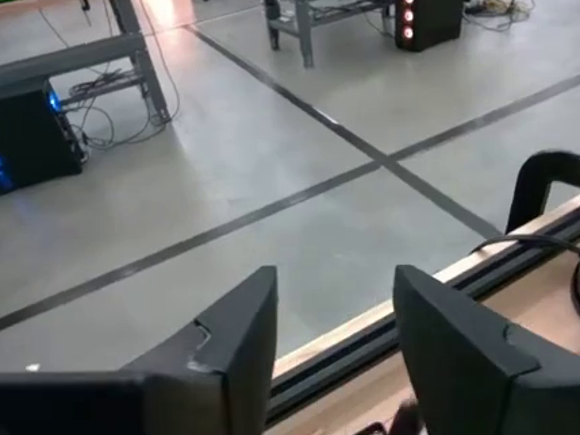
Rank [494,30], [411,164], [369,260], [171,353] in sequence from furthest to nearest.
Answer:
[494,30] → [411,164] → [369,260] → [171,353]

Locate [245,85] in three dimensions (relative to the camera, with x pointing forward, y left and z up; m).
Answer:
(3.171, 0.320, 0.954)

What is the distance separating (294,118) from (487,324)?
2.65 m

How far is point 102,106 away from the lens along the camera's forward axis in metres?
3.08

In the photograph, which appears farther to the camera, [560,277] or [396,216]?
[396,216]

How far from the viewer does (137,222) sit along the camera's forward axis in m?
2.04

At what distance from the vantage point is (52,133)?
2.31 m

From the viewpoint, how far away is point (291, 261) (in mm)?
1681

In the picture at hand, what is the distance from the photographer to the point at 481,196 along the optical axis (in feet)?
5.93

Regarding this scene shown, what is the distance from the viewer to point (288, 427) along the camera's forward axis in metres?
0.29

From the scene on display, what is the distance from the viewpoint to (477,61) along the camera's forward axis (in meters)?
2.94

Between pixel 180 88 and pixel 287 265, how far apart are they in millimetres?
2145

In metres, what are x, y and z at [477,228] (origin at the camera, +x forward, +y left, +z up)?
(1.657, -0.723, -0.044)

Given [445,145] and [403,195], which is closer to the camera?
[403,195]

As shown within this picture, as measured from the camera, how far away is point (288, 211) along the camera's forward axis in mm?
1932

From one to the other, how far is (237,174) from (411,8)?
1.96m

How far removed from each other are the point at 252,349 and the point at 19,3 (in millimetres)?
2662

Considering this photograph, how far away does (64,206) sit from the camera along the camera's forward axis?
7.337ft

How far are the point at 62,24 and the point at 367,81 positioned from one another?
7.028ft

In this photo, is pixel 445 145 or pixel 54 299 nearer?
pixel 54 299

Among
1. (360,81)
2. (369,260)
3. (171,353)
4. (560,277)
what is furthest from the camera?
(360,81)

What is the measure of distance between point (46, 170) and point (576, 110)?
9.402 ft

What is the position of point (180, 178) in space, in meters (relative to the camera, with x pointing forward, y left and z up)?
(2.275, 0.562, 0.199)
